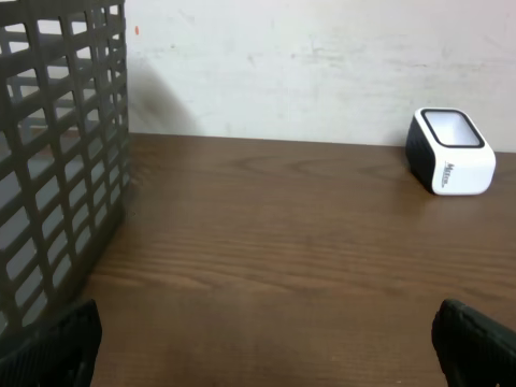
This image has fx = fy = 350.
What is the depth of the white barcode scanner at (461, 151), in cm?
47.5
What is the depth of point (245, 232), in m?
0.394
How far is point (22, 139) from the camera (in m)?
0.198
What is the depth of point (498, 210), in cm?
46.0
